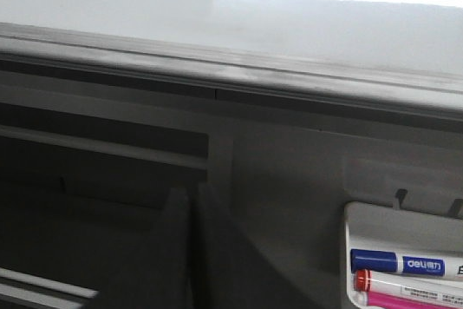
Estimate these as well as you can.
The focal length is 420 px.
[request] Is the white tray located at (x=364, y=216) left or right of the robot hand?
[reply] Right.
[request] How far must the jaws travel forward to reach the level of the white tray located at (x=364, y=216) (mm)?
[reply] 187 millimeters.
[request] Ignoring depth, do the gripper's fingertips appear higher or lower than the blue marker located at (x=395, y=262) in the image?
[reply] Higher.
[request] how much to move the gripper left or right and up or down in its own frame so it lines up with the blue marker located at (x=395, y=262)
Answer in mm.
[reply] Right by 149 millimeters, down by 150 millimeters.
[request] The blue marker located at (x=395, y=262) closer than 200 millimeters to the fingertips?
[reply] No.
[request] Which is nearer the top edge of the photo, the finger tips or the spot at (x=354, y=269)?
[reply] The finger tips.
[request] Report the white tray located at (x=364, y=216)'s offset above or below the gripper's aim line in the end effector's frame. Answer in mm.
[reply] Down by 134 millimeters.
